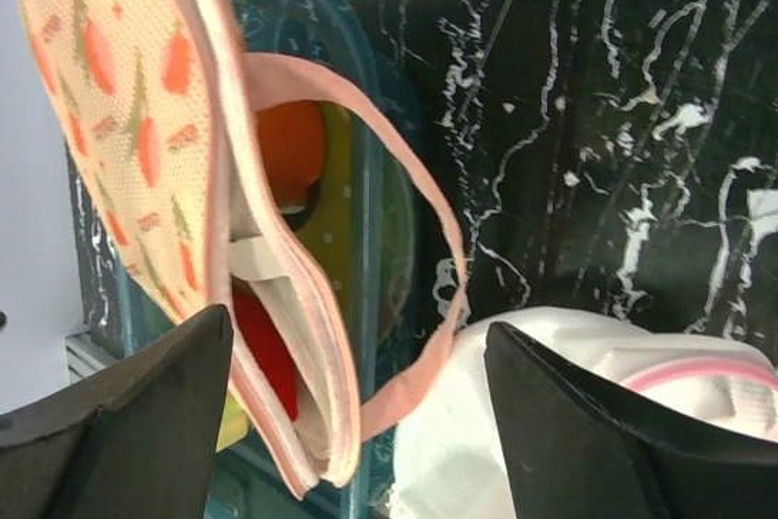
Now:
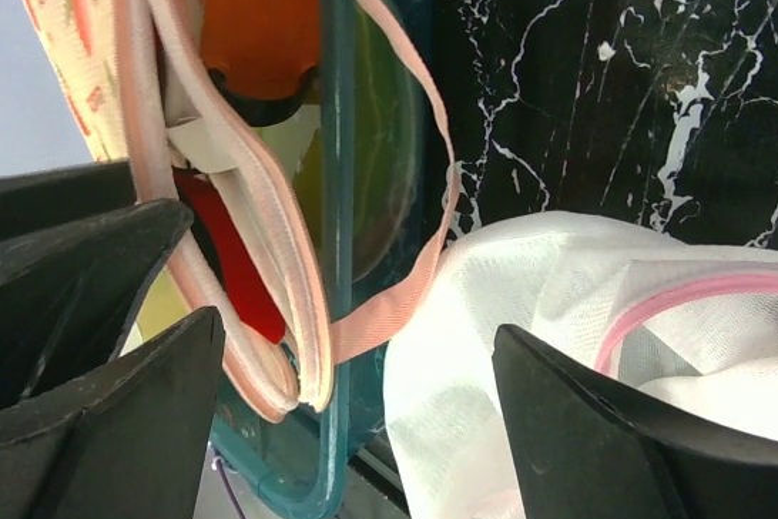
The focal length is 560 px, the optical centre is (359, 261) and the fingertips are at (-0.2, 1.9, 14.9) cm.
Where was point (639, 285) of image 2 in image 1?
[622, 370]
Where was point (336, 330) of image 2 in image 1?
[363, 412]
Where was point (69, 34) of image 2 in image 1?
[129, 167]
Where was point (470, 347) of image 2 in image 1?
[476, 421]
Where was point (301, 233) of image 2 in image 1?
[341, 332]
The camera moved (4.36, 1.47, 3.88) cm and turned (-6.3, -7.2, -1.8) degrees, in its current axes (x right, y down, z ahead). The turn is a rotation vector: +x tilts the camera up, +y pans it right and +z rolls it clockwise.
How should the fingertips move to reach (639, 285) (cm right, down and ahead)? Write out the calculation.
Match in image 1: (622, 370)
Lens distortion: small
Corrected for the turn = (622, 370) rotated by (6.3, 7.2, 1.8) degrees = (706, 322)
Disparity in x = 706 - 639 = 67 px
Pixels from centre = 706 - 359 = 347 px
Depth = (focal length * move right - pixels from centre * move ahead) / disparity = (560 * 4.36 - 347 * 3.88) / 67 = (2441.6 - 1346.36) / 67 = 1095.24 / 67 = 16.3 cm
Right of the camera = (x - centre x) * depth / focal length = (639 - 359) * 16.3 / 560 = 8.2 cm
Down from the camera = (y - centre y) * depth / focal length = (285 - 261) * 16.3 / 560 = 0.7 cm
Offset = (right, down, depth) - fingertips = (8.2, 0.7, 16.3) - (-0.2, 1.9, 14.9) = (8.4, -1.2, 1.4) cm
Is that point where the fingertips would close? no
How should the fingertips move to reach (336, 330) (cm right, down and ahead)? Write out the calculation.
Match in image 1: (363, 412)
Lens distortion: small
Corrected for the turn = (363, 412) rotated by (6.3, 7.2, 1.8) degrees = (429, 350)
Disparity in x = 429 - 336 = 93 px
Pixels from centre = 429 - 359 = 70 px
Depth = (focal length * move right - pixels from centre * move ahead) / disparity = (560 * 4.36 - 70 * 3.88) / 93 = (2441.6 - 271.6) / 93 = 2170 / 93 = 23.3 cm
Right of the camera = (x - centre x) * depth / focal length = (336 - 359) * 23.3 / 560 = -1.0 cm
Down from the camera = (y - centre y) * depth / focal length = (330 - 261) * 23.3 / 560 = 2.9 cm
Offset = (right, down, depth) - fingertips = (-1.0, 2.9, 23.3) - (-0.2, 1.9, 14.9) = (-0.8, 1.0, 8.4) cm
Is that point where the fingertips would close? no
